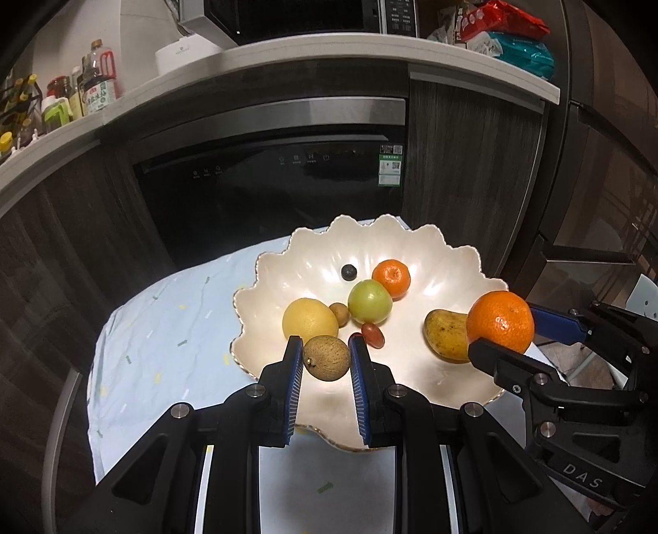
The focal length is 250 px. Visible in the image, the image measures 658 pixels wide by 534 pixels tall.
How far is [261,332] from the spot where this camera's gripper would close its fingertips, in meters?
0.13

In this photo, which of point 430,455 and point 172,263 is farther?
point 172,263

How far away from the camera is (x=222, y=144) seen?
0.41 meters

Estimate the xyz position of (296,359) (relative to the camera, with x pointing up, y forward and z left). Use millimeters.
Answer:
(-34, 102, 12)

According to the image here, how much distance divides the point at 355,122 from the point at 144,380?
1.653ft

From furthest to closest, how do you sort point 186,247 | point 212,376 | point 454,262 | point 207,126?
point 186,247, point 207,126, point 454,262, point 212,376

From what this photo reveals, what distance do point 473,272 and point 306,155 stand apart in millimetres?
346

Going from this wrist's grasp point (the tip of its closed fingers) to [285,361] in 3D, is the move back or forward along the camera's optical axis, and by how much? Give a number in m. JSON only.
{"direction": "back", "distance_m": 0.031}

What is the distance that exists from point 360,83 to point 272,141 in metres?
0.19

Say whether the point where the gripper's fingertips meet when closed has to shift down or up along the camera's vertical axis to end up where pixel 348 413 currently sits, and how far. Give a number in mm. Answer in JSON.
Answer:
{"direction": "down", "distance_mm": 85}

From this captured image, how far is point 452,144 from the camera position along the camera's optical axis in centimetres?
38.7

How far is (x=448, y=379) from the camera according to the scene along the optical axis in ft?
0.72

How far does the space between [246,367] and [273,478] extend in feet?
0.36

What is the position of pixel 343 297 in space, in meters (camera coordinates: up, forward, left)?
(-0.023, 0.316, -0.022)

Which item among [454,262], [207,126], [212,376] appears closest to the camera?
[212,376]

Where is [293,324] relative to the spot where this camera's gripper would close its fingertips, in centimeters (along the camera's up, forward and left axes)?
(-0.8, 10.4, 3.0)

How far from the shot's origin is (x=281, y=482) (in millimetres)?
168

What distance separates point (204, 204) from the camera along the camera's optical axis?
1.636 ft

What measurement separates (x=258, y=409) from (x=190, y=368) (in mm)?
234

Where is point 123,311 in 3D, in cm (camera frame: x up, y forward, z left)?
(-5.2, 31.2, 32.8)

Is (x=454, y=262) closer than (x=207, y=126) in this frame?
Yes

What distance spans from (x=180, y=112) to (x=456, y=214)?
612 mm

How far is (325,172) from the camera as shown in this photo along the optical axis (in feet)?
1.48

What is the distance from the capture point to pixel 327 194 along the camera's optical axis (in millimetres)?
485

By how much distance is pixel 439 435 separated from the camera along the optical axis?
6.2cm

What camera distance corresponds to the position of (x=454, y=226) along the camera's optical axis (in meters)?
0.52

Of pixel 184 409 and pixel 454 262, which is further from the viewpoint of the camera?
pixel 454 262
